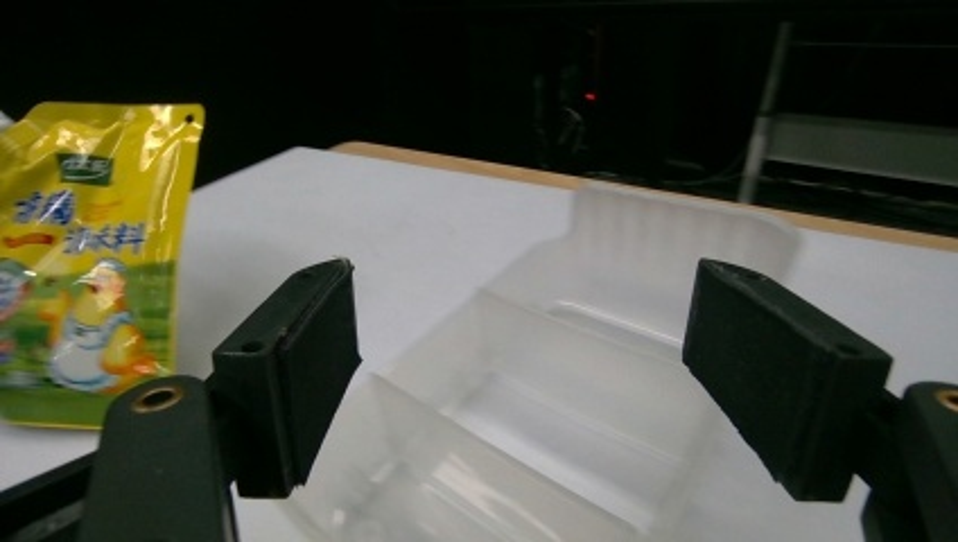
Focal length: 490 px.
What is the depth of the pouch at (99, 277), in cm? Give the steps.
Actual size ≈ 20.0 cm
Edge pixels: (97, 428), (103, 105)
Apparent size = √((103 - 97)² + (428 - 105)²) = 323 px
Depth = focal length · actual size / apparent size = 490 · 20.0 / 323 = 30.3 cm
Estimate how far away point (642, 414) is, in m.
0.241
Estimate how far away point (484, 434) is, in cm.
25.9
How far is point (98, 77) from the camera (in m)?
1.001
